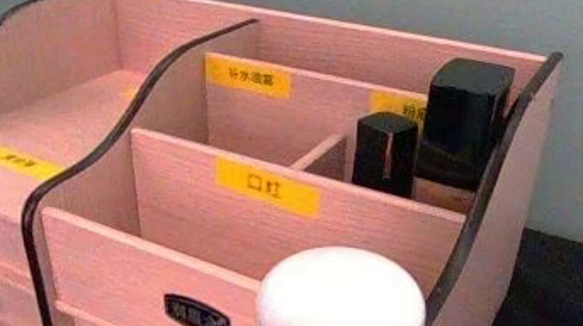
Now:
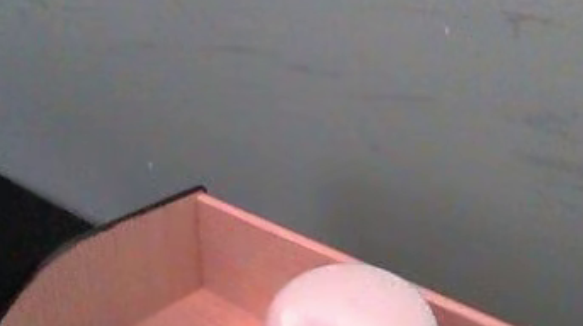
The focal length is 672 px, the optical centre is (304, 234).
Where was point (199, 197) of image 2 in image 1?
out of view
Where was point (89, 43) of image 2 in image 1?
out of view
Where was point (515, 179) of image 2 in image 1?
out of view
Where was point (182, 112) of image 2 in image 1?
out of view
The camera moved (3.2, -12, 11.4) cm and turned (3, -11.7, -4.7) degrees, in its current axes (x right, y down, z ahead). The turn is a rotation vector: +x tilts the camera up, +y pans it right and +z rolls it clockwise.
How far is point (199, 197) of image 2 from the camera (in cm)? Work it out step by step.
Same point in image 1: out of view, so can't triangulate
Depth ≈ 32.4 cm
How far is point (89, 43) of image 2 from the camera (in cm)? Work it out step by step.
Same point in image 1: out of view, so can't triangulate
Depth ≈ 49.4 cm
